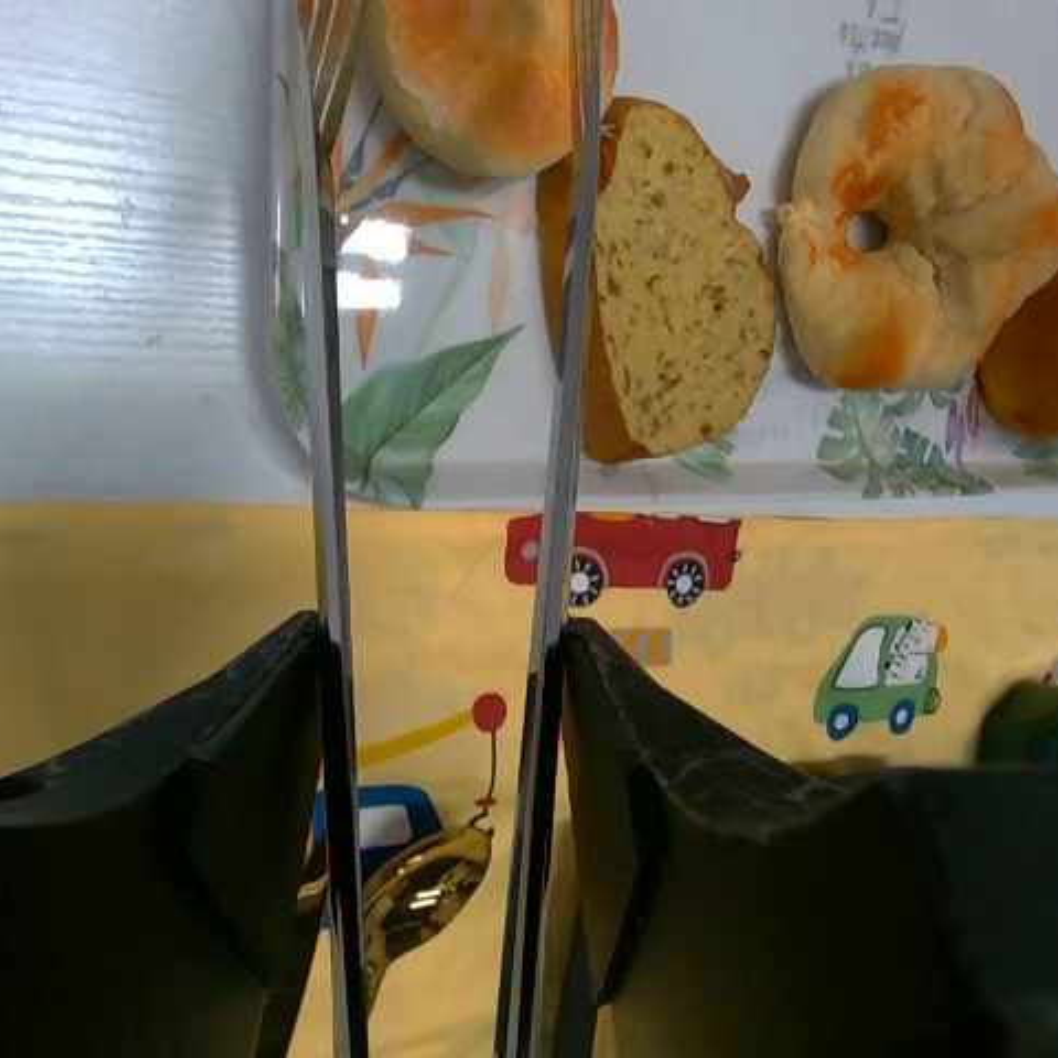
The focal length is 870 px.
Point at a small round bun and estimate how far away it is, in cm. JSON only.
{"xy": [483, 76], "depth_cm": 20.6}
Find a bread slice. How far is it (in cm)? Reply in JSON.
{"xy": [671, 287], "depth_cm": 25.8}
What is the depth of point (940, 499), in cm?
38.0
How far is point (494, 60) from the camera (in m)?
0.205
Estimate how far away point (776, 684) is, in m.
0.358
